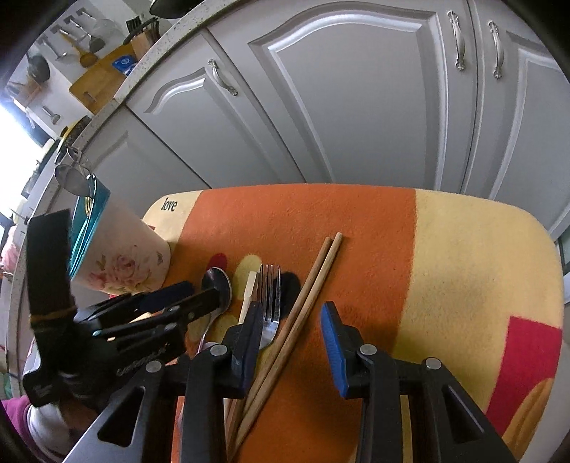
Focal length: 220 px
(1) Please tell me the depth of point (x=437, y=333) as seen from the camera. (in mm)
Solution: It's 108 mm away.
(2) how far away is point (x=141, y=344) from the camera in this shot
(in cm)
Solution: Roughly 8.9 cm from the viewpoint.
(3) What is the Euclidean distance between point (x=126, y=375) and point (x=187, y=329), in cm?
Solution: Approximately 11.7 cm.
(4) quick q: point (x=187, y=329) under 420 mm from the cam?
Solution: yes
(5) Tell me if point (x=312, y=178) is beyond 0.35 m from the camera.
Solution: yes
